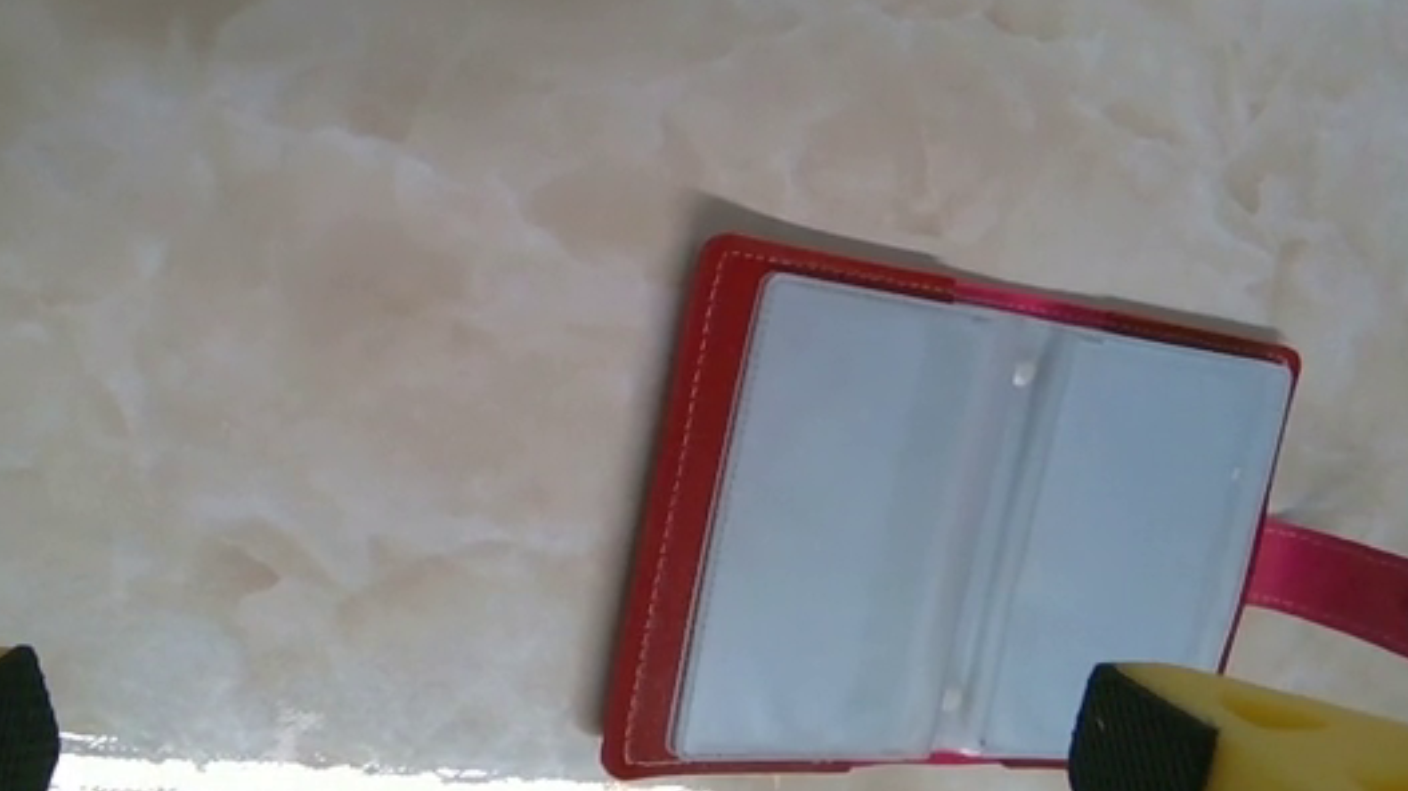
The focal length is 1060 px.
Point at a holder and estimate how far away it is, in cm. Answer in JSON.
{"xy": [960, 530], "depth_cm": 21.4}
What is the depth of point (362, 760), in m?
0.190
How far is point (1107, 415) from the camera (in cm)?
22.0
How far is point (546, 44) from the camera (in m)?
0.183
